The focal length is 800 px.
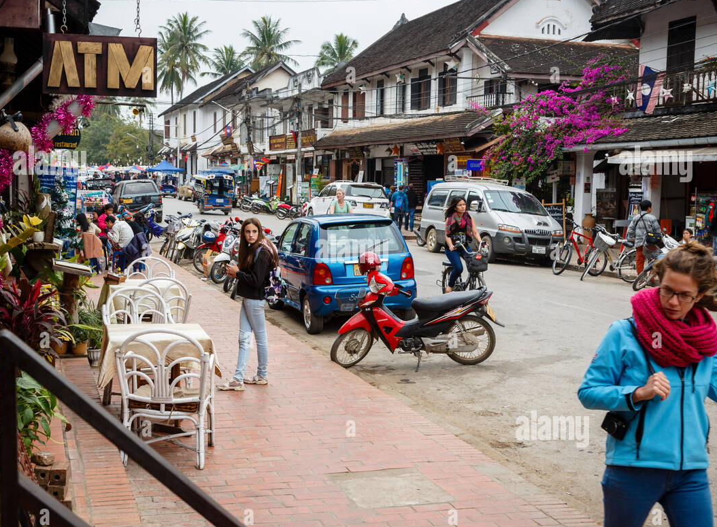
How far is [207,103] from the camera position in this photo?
6765 centimetres

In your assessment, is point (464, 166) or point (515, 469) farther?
point (464, 166)

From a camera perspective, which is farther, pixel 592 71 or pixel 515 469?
pixel 592 71

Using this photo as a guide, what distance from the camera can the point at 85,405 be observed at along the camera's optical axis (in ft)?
6.61

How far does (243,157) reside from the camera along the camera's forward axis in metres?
61.0

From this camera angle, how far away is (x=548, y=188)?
1091 inches

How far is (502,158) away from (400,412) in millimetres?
20788

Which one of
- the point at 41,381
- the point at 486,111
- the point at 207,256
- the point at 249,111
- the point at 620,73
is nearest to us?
the point at 41,381

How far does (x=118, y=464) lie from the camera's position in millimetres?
5579

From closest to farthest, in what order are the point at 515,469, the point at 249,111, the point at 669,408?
the point at 669,408, the point at 515,469, the point at 249,111

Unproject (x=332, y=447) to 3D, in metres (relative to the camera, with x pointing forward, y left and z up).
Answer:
(6.38, 0.21, -1.48)

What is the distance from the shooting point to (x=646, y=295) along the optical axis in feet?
11.5

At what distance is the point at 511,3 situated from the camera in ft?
107

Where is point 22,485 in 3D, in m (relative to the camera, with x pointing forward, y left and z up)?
(2.04, 0.87, -0.58)

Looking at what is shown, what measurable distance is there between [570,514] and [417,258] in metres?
16.2

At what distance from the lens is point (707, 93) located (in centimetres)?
1977

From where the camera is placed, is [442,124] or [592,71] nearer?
[592,71]

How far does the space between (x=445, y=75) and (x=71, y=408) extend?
31143 millimetres

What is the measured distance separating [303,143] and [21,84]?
1491 inches

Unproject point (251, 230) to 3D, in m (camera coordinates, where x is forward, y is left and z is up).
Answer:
(8.26, 1.11, 0.34)

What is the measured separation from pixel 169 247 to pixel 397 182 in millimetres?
16923

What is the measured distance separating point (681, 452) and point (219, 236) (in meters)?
15.0

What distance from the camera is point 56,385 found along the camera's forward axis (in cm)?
201
